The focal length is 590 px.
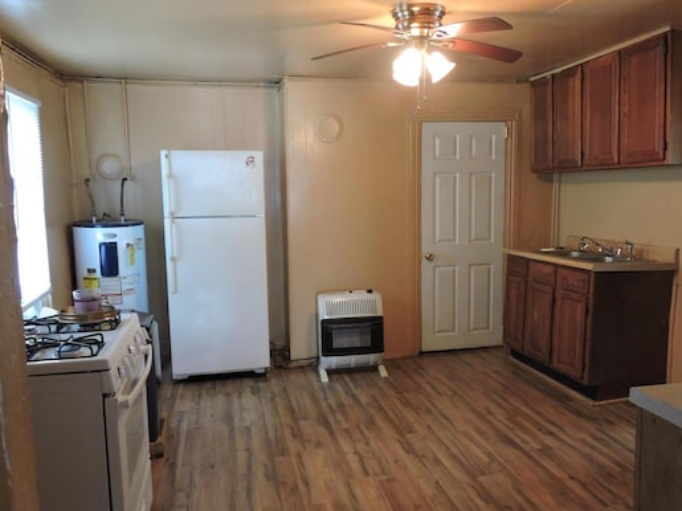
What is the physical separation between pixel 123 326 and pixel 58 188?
2.38 metres

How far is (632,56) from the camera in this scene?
3650 mm

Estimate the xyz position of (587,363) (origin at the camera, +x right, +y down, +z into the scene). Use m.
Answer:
(1.62, 0.71, 3.77)

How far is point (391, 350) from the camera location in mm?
5020

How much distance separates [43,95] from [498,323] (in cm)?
402

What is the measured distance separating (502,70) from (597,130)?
0.92 metres

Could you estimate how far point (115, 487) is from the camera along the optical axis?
77.3 inches

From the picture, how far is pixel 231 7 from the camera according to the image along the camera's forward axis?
9.46ft

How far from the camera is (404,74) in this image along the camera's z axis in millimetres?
2920

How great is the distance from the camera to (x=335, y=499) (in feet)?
9.08

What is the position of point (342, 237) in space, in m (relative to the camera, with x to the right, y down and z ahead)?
(0.01, -0.15, 4.88)

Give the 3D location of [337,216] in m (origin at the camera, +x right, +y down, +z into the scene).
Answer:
(-0.03, -0.32, 4.85)

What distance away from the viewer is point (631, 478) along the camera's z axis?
9.37 feet

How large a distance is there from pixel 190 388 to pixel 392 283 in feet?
6.06

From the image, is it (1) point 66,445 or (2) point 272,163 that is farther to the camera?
(2) point 272,163

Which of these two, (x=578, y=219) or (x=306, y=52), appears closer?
(x=306, y=52)

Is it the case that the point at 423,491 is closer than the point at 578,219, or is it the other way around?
the point at 423,491

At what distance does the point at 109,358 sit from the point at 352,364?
2860mm

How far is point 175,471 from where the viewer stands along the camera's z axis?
3.07 meters

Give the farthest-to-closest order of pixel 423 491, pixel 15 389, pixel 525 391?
pixel 525 391 > pixel 423 491 > pixel 15 389

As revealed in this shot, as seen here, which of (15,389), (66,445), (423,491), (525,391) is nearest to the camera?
(15,389)

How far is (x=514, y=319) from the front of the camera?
468 centimetres

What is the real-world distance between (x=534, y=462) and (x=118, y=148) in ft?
12.5
